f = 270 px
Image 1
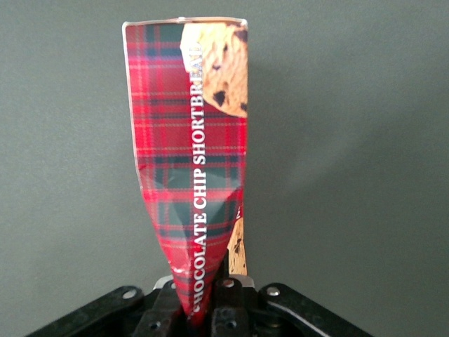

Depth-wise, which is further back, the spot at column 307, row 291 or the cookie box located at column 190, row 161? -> That would be the spot at column 307, row 291.
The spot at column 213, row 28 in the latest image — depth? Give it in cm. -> 8.2 centimeters, roughly.
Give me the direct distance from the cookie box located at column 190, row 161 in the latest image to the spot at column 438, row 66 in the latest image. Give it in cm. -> Somewhere around 19.2 centimeters.
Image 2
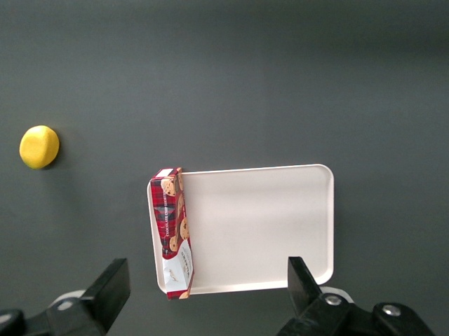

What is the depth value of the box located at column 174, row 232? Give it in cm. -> The box located at column 174, row 232 sits about 45.8 centimeters away.
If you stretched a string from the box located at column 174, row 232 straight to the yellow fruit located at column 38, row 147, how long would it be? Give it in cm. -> About 29.0 centimeters, straight-line.
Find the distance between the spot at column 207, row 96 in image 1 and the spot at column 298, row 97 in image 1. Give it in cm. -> Best guess: 10.8 centimeters.
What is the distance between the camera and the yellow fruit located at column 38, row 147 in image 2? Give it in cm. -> 48.6 centimeters.
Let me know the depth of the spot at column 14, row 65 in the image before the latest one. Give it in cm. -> Roughly 17.0 centimeters.
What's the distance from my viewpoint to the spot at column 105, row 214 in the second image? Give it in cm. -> The depth is 53.8 centimeters.
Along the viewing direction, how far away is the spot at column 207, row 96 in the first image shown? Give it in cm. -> It's about 8.5 centimeters away.
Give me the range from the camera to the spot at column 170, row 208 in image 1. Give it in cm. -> Estimated at 9.0 centimeters.
